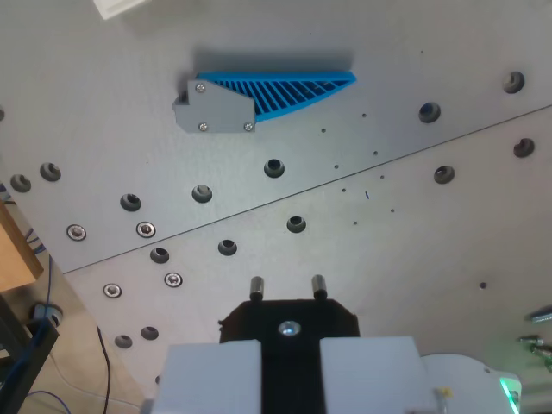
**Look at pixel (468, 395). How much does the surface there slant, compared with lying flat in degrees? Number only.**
9

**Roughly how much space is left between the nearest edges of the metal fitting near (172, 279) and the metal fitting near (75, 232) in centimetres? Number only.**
8

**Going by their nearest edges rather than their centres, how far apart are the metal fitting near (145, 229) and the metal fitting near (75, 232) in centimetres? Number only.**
5

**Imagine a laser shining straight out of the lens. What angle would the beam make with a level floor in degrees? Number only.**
64

